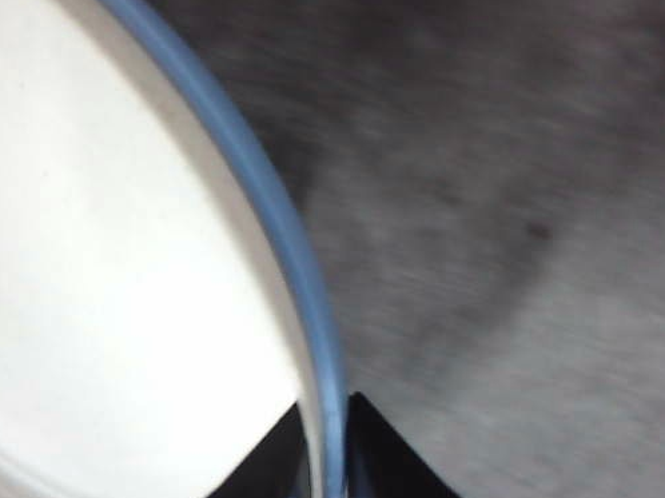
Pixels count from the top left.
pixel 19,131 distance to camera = 5.6 inches
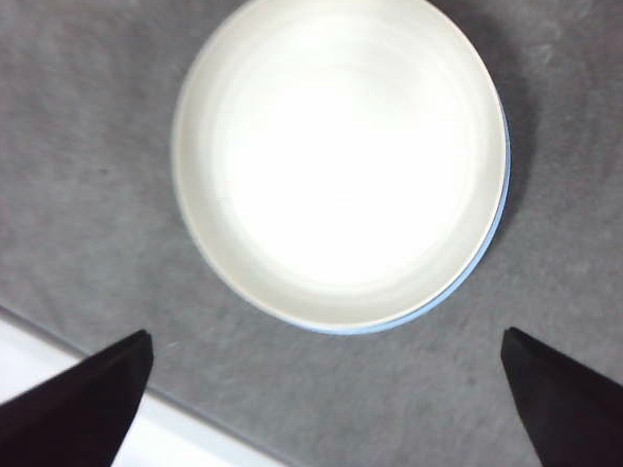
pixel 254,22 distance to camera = 12.3 inches
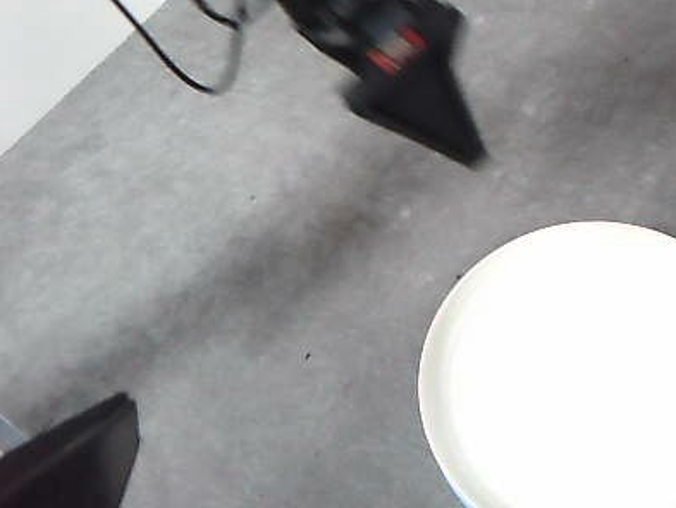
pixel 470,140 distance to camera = 15.5 inches
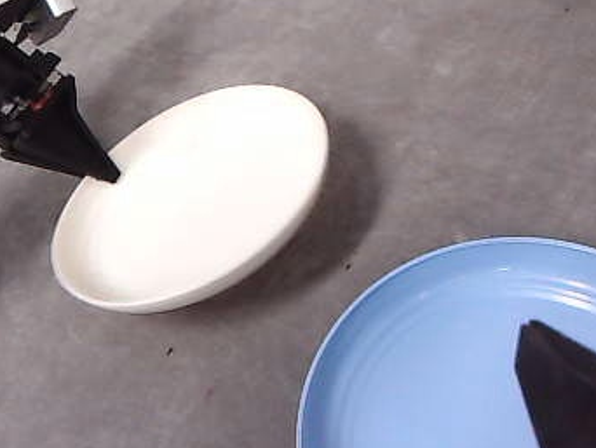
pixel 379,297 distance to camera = 17.0 inches
